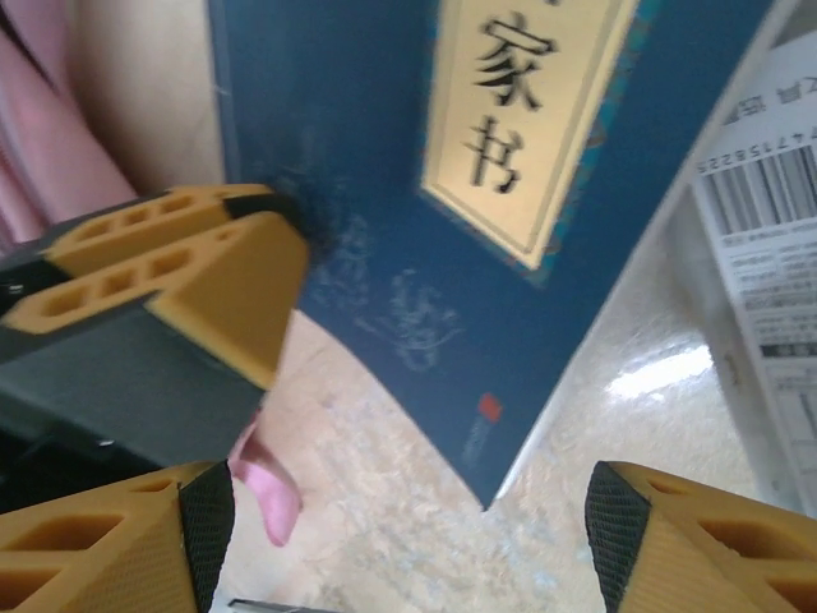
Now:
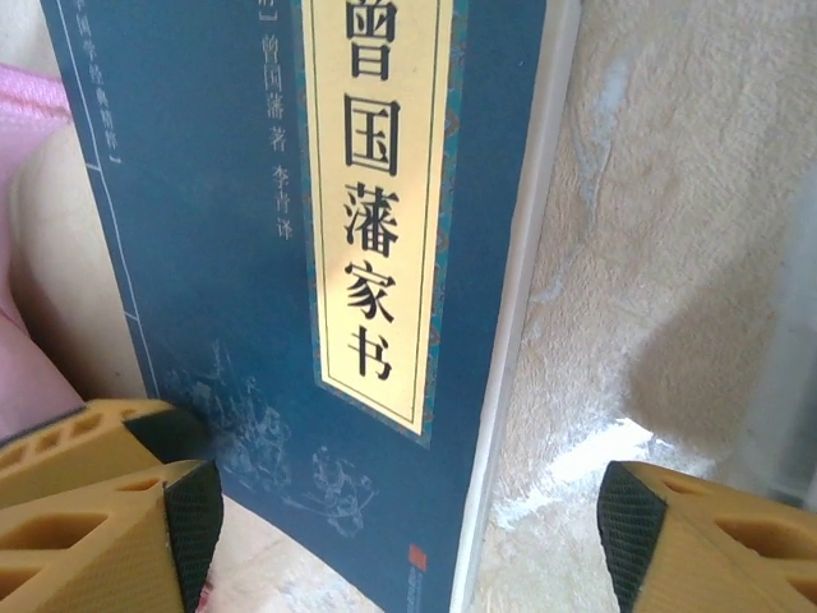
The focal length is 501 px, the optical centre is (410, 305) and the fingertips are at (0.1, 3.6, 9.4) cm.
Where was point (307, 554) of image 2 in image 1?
[361, 373]
